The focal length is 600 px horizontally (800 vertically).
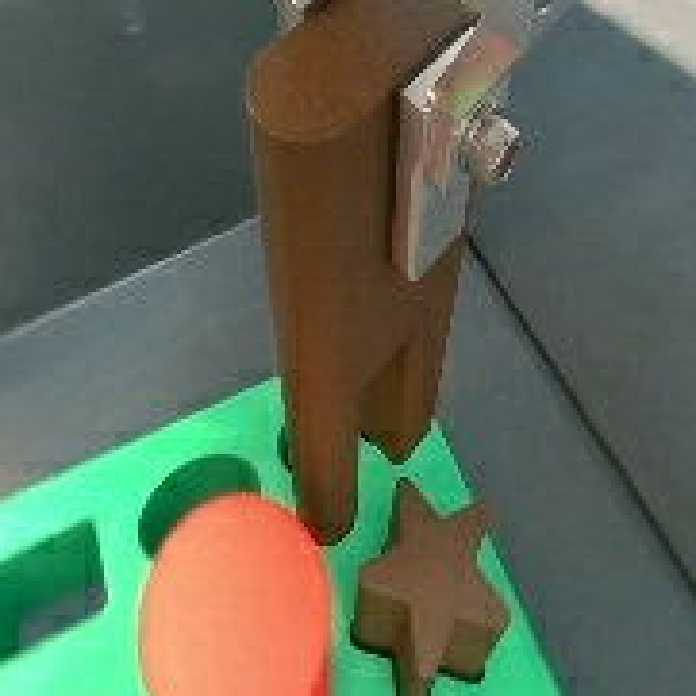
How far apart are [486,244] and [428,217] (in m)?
0.28

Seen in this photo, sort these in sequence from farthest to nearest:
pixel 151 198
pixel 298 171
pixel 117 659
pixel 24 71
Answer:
1. pixel 151 198
2. pixel 24 71
3. pixel 117 659
4. pixel 298 171

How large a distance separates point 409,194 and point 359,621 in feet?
0.47

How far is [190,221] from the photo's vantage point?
396mm

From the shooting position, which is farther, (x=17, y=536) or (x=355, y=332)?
(x=17, y=536)

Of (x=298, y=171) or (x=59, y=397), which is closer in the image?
(x=298, y=171)

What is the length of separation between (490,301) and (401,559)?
0.21 metres

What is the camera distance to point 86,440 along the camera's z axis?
13.37 inches

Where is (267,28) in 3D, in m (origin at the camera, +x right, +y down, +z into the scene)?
(-0.050, -0.149, 0.365)

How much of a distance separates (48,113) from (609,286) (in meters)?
0.33

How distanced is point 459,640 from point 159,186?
272 millimetres

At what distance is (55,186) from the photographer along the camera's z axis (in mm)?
346

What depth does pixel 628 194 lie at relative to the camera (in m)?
0.34

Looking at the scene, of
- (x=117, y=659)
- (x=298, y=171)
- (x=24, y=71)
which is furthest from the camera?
(x=24, y=71)

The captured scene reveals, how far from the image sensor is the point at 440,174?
0.414 ft

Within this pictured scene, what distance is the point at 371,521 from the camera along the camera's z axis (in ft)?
0.90

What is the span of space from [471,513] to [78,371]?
249mm

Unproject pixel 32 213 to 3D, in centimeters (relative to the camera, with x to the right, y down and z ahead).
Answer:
(-18.4, -5.9, 34.6)

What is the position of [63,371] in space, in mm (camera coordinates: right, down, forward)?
(-170, 10, 359)

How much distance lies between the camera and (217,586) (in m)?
0.16

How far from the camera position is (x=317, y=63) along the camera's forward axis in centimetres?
12.4

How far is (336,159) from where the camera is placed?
0.12m
